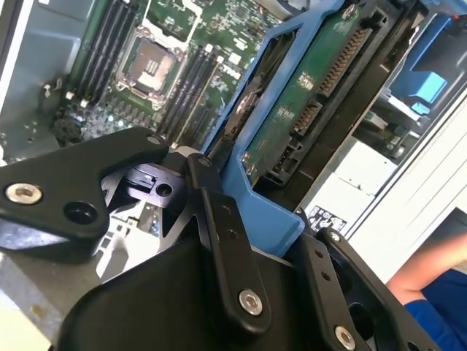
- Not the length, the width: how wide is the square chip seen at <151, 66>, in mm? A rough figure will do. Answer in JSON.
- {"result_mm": 50}
